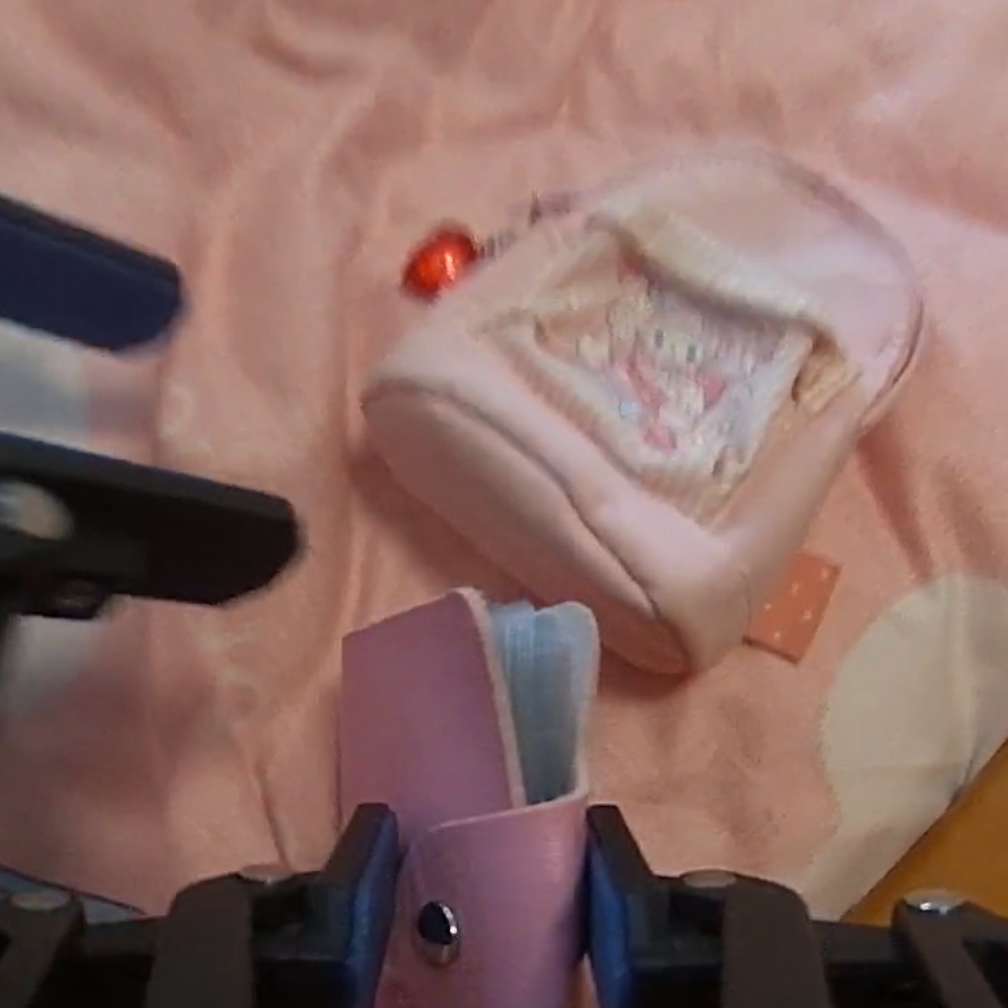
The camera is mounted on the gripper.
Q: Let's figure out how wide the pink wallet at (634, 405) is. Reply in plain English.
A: The true width of the pink wallet at (634, 405) is 8.3 cm.
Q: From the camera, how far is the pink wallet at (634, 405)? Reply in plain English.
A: The range from the camera to the pink wallet at (634, 405) is 20.0 cm.
